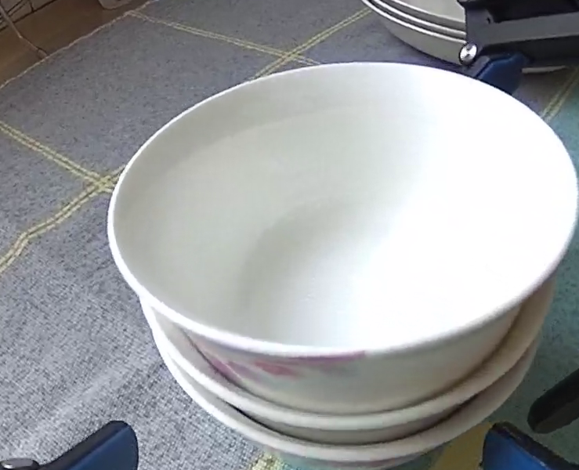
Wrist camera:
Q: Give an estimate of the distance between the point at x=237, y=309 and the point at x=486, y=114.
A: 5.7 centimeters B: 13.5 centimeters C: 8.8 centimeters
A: C
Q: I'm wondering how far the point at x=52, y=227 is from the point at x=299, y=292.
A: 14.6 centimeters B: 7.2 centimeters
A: A
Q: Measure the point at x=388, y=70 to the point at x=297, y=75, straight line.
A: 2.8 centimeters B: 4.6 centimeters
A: A
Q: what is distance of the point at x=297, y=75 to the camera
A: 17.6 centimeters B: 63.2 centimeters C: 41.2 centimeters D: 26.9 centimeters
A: A
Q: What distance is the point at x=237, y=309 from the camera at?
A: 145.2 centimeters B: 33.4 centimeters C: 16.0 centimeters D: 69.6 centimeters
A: C
